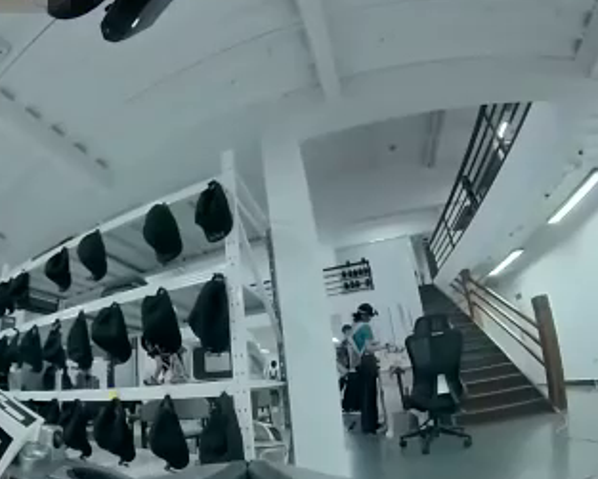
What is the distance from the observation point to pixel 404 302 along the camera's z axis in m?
3.41

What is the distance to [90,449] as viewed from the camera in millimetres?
817

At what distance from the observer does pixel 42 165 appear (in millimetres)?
1959

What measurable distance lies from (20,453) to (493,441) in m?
3.00

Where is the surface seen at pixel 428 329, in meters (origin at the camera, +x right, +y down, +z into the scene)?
(1.112, 0.703, 2.295)

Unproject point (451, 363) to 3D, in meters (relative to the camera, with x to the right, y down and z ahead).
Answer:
(1.334, 0.974, 2.204)

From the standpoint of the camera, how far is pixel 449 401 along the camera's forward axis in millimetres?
2068

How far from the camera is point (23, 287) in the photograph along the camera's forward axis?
1.33 m

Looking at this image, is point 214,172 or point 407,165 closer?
point 214,172

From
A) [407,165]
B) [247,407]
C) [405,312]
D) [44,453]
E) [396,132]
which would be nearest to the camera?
[44,453]

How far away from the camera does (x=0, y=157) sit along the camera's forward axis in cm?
171.8

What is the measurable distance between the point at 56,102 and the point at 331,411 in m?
2.59

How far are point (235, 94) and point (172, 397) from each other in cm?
195.9

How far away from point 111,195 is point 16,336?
162.3cm

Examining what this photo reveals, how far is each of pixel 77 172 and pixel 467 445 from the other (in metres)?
3.96

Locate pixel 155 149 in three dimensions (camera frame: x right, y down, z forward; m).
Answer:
(-1.127, -0.780, 2.218)

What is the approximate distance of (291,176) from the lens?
1769mm

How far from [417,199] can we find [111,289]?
723.7 centimetres

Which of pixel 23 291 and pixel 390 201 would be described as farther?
pixel 390 201

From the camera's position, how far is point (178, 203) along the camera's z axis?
4.195 feet

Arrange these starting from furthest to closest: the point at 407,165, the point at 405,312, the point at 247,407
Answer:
the point at 407,165
the point at 405,312
the point at 247,407

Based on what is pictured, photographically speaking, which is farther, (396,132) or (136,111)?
(396,132)

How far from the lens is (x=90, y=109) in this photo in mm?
1751
